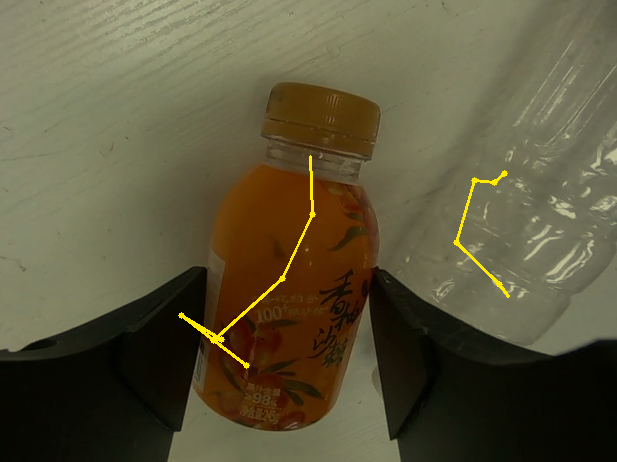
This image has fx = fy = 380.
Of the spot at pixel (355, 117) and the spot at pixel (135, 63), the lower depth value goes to the spot at pixel (355, 117).
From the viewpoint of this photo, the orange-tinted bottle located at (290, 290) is 0.114 meters away.
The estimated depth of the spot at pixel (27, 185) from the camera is 0.152 meters.
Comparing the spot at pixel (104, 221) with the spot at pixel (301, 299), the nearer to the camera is the spot at pixel (301, 299).
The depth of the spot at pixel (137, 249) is 0.171 meters.
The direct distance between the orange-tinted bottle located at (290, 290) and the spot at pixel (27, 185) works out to 0.120 meters.
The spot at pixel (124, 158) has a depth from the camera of 0.153 meters.
